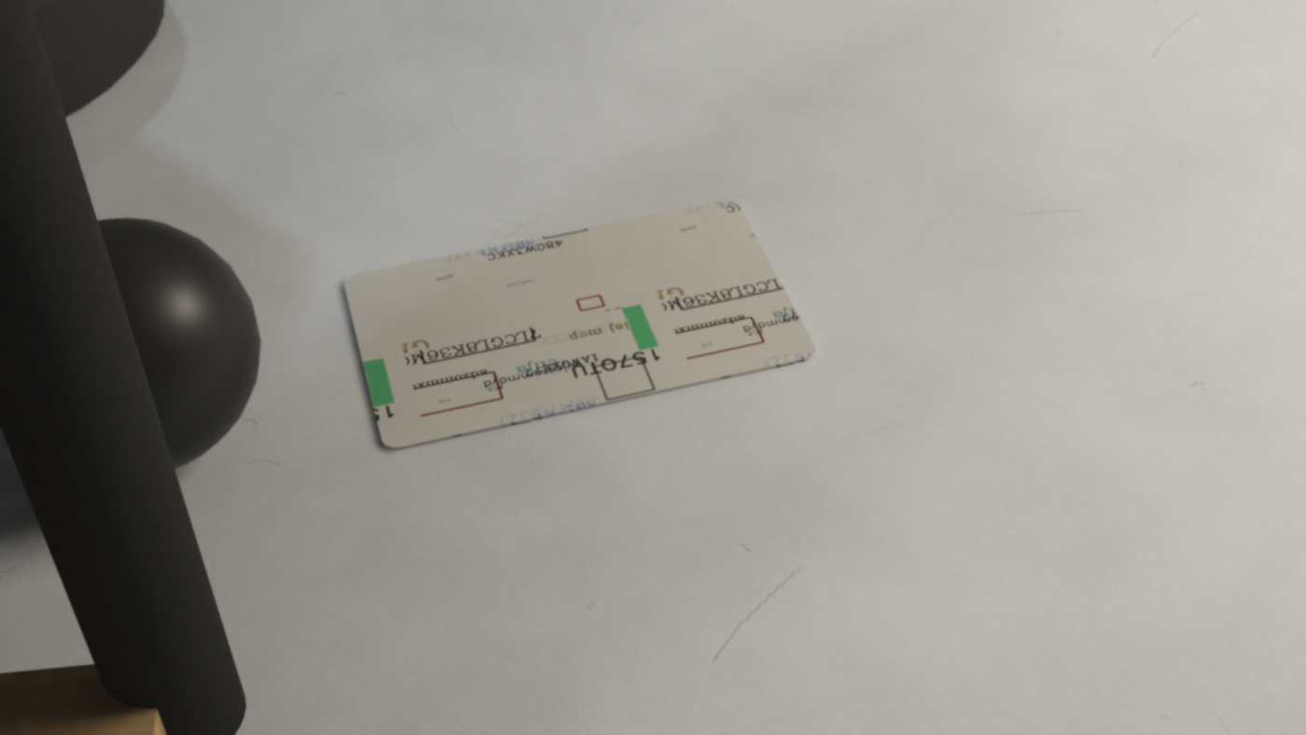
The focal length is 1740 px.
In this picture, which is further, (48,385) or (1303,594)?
(1303,594)

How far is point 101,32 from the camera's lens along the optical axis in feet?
1.334

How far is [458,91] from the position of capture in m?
0.414

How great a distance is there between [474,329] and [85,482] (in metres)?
0.126

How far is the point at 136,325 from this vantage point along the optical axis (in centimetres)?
29.1

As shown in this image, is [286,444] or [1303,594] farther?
[286,444]

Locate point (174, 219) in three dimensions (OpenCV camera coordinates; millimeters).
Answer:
(-105, -32, 380)

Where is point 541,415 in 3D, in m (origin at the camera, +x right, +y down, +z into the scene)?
(-0.021, 0.009, 0.329)

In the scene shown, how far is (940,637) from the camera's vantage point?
0.942 feet

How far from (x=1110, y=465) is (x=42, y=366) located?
0.188 meters

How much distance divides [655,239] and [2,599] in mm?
148

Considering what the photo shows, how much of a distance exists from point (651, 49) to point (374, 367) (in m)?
0.127

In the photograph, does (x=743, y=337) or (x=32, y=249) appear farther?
(x=743, y=337)

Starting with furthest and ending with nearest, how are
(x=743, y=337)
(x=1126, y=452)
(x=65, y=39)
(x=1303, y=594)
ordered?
(x=65, y=39) → (x=743, y=337) → (x=1126, y=452) → (x=1303, y=594)

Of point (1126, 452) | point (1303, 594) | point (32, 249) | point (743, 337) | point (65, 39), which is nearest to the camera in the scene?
point (32, 249)

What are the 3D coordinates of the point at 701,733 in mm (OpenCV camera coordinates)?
(8, 58, 275)

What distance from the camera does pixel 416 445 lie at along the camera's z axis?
1.065 feet

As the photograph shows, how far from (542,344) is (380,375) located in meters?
0.032

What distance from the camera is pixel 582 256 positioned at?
1.196 ft

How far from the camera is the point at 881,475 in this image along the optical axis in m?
0.315

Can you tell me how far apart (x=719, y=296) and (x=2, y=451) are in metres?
0.142

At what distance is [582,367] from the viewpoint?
1.111ft

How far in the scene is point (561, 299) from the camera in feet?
1.162
